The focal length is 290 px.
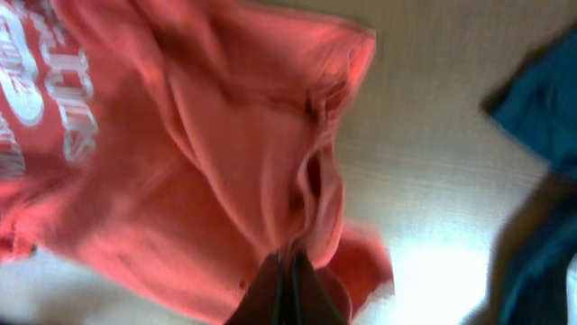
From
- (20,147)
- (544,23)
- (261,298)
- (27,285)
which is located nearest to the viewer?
(261,298)

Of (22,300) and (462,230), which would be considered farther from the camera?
(22,300)

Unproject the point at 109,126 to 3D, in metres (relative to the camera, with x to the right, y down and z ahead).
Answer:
(-0.192, -0.038, 0.317)

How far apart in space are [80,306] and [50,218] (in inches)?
5.94

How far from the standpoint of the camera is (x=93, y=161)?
12.74 inches

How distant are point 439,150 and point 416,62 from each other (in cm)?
8.2

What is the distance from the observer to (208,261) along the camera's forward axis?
300mm

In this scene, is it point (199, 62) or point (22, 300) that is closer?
point (199, 62)

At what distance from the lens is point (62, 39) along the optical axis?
304 millimetres

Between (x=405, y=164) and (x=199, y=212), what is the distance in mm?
209

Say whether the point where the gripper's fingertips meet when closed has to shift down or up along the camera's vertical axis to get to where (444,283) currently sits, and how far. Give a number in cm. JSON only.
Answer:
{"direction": "down", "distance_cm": 9.0}

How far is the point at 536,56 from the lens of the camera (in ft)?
0.787

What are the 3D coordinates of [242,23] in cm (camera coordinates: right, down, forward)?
(-4.1, -12.9, 27.2)

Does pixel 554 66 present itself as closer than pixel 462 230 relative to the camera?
Yes

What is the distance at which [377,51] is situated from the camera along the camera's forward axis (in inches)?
10.30

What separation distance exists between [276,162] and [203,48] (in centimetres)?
13.0

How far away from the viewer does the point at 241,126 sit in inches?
11.13

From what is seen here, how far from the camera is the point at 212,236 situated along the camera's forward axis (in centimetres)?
29.8

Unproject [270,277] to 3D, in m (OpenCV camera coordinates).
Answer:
(-0.004, 0.029, 0.074)

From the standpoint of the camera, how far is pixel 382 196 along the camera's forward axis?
28.9 cm

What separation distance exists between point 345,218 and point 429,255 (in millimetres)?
91

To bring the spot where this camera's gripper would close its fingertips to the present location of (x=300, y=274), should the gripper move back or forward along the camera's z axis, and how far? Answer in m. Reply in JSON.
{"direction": "back", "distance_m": 0.019}

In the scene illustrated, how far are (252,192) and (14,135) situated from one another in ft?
0.983

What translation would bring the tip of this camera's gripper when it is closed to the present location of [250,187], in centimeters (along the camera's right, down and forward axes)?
(-3.4, -1.0, 18.3)

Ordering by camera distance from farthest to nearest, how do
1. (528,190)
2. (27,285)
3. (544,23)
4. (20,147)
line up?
(27,285), (20,147), (528,190), (544,23)

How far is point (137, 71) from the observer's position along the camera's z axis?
29.6cm

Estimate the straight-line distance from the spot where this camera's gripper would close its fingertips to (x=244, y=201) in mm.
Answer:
186
